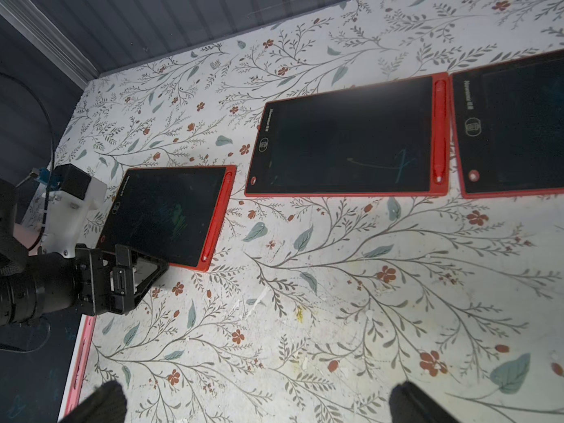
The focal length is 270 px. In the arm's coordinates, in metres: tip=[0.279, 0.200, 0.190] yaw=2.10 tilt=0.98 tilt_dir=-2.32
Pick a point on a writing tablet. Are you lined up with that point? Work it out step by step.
Writing tablet: pixel (561, 116)
Where the gripper would land if it went straight down: (341, 390)
Error right in the image ≈ 0.216 m
Error up in the image ≈ 0.203 m
Image right, in the arm's axes = (cos(yaw), sin(yaw)) = (cos(2.10), sin(2.10)) = (-0.505, 0.863)
Image up, in the arm's axes = (-sin(yaw), cos(yaw)) = (-0.863, -0.505)
Move = error right × image right + error up × image up = 0.216 × (-0.505, 0.863) + 0.203 × (-0.863, -0.505) = (-0.284, 0.084) m
Goal = tip + move = (0.279, 0.200) + (-0.284, 0.084) = (-0.005, 0.284) m
Distance to move = √((-0.284)² + 0.084²) = 0.296 m
Lined up (within 0.02 m)? 0.296 ≥ 0.02, so no
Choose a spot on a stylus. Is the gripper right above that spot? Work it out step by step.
Stylus: pixel (438, 140)
Where the gripper would land if it went straight down: (341, 390)
Error right in the image ≈ 0.124 m
Error up in the image ≈ 0.211 m
Image right, in the arm's axes = (cos(yaw), sin(yaw)) = (cos(2.10), sin(2.10)) = (-0.505, 0.863)
Image up, in the arm's axes = (-sin(yaw), cos(yaw)) = (-0.863, -0.505)
Move = error right × image right + error up × image up = 0.124 × (-0.505, 0.863) + 0.211 × (-0.863, -0.505) = (-0.245, 0.000) m
Goal = tip + move = (0.279, 0.200) + (-0.245, 0.000) = (0.034, 0.200) m
Distance to move = √((-0.245)² + 0.000²) = 0.245 m
Lined up (within 0.02 m)? 0.245 ≥ 0.02, so no
